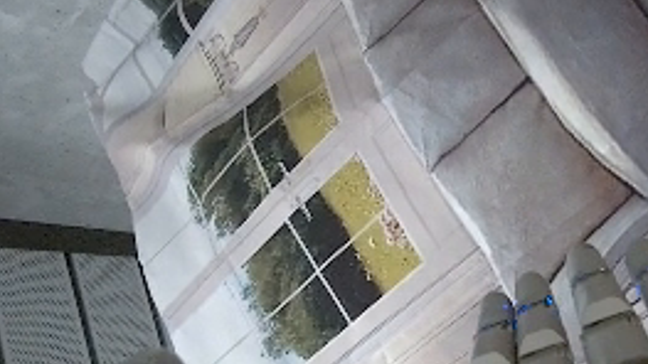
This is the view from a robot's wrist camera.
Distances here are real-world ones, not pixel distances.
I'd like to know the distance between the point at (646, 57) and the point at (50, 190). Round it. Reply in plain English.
The real-world distance between the point at (646, 57) and the point at (50, 190) is approximately 1.49 meters.

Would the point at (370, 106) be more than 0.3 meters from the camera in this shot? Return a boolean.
true

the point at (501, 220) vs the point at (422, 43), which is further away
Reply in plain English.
Of the point at (501, 220) and the point at (422, 43), the more remote from the camera is the point at (422, 43).

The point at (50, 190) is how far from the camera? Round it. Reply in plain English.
In this image, the depth of the point at (50, 190) is roughly 1.61 meters.

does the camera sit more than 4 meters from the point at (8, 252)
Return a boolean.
false

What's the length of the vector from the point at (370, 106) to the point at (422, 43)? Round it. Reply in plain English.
Taking depth into account, the point at (370, 106) and the point at (422, 43) are 0.09 meters apart.

